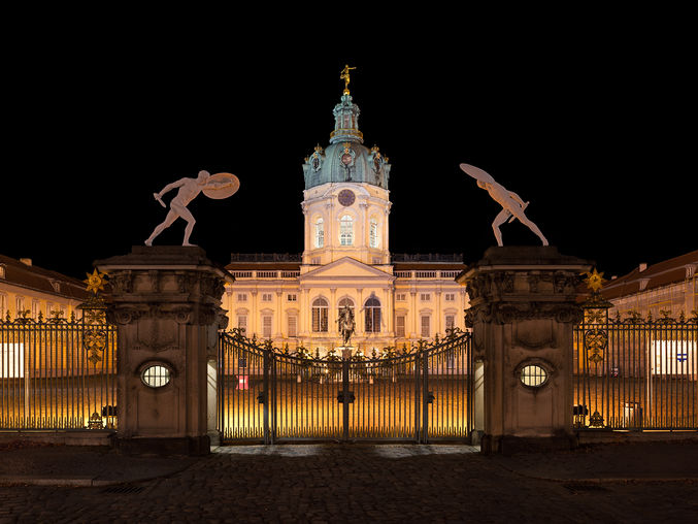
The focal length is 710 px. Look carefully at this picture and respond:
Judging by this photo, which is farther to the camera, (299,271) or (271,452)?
(299,271)

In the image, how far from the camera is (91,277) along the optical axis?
13599mm

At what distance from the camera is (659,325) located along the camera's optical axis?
47.0ft

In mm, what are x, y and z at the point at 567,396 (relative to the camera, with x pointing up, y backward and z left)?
(-2481, -13062, -4031)

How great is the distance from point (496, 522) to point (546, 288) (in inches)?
224

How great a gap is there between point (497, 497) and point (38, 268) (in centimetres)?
5924

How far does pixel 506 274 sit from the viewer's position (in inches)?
509

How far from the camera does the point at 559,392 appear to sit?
42.7ft

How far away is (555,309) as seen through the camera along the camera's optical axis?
42.6 feet

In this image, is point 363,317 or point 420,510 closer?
point 420,510

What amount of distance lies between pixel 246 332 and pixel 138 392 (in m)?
58.0

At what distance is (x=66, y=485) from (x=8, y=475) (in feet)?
3.42

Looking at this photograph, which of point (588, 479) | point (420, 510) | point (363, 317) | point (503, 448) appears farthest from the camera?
point (363, 317)

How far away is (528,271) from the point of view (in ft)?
42.4

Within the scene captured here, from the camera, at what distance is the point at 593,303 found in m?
13.7

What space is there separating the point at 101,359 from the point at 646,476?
10.8m

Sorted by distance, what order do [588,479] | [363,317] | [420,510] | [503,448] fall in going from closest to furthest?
[420,510]
[588,479]
[503,448]
[363,317]

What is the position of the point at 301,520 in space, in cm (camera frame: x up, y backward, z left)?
(-307, -842, 56)

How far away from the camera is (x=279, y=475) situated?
1103cm

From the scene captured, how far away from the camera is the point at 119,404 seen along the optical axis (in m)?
12.8

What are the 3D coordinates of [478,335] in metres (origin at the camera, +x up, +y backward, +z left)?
(-1.45, -13.95, -2.56)

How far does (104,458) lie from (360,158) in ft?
203

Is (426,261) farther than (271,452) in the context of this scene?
Yes
